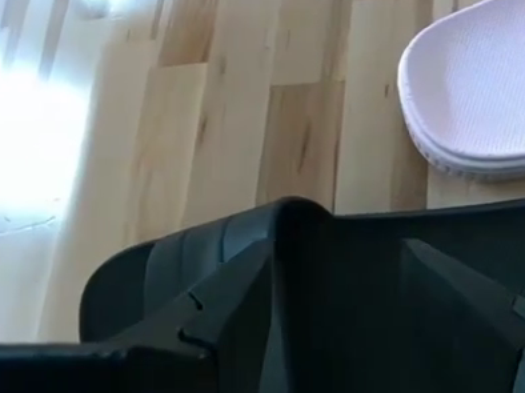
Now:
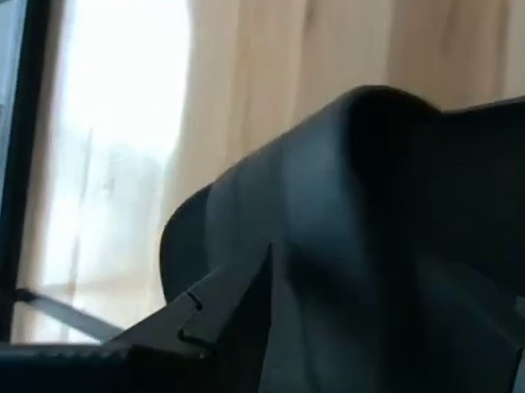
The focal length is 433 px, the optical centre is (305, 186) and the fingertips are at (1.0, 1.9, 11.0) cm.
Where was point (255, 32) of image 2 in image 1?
[154, 134]
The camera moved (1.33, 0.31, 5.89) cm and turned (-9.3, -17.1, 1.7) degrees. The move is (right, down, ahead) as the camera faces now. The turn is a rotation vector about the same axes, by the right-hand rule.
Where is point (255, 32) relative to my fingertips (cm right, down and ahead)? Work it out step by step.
Match in image 1: (154, 134)
Lens distortion: small
Corrected for the turn = (154, 134) rotated by (9.3, 17.1, -1.7) degrees = (284, 68)
Parallax in y = 68 - 32 = 36 px
Pixels from centre = 68 - 186 = -118 px
Depth = (focal length * move down - pixels from centre * move ahead) / parallax = (433 * 0.31 - (-118) * 5.89) / 36 = (134.23 - (-695.02)) / 36 = 829.25 / 36 = 23.0 cm
Right of the camera = (x - centre x) * depth / focal length = (255 - 305) * 23.0 / 433 = -2.7 cm
Down from the camera = (y - centre y) * depth / focal length = (32 - 186) * 23.0 / 433 = -8.2 cm
From the fingertips = (right, down, depth) - fingertips = (-2.7, -8.2, 23.0) - (1.0, 1.9, 11.0) = (-3.7, -10.1, 12.0) cm
If I closed now, would that point be between the fingertips? no
